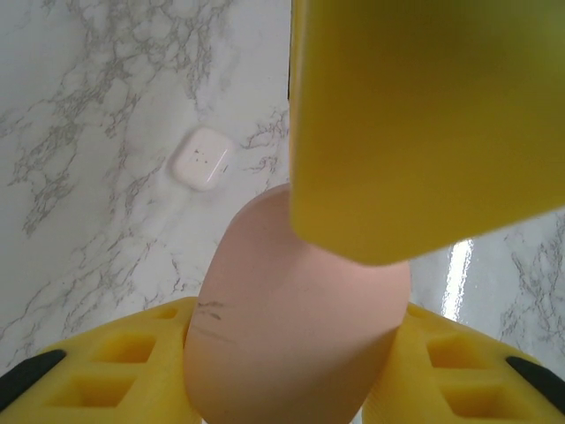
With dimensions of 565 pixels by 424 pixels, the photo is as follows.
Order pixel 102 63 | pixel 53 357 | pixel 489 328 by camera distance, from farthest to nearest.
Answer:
pixel 102 63 > pixel 489 328 > pixel 53 357

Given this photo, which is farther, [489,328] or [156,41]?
[156,41]

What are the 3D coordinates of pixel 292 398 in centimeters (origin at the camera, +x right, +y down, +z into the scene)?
(0.2, 3.6, 6.7)

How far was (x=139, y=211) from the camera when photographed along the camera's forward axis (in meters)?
0.32

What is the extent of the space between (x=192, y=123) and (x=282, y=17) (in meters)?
0.16

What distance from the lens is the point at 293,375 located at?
6.5 centimetres

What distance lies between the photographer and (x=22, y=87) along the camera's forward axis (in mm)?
352

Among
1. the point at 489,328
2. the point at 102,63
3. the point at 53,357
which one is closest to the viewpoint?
the point at 53,357

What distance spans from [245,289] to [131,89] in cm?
35.4

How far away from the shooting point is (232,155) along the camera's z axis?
1.108 feet

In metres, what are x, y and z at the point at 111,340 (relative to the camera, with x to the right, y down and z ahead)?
(-0.032, 0.025, 0.065)

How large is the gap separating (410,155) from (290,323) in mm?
40

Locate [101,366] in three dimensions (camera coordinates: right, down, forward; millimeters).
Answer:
(-30, 26, 56)

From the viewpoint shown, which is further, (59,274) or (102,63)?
(102,63)

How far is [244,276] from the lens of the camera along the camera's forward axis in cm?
6.6

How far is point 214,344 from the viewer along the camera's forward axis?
6.6 centimetres

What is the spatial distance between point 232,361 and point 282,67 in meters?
0.35

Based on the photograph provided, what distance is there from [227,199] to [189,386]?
264mm

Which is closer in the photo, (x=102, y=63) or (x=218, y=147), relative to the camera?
(x=218, y=147)

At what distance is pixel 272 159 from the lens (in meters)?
0.34

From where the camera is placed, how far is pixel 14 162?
331 mm

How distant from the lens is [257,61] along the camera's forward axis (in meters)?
0.37

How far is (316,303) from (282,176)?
0.27 meters
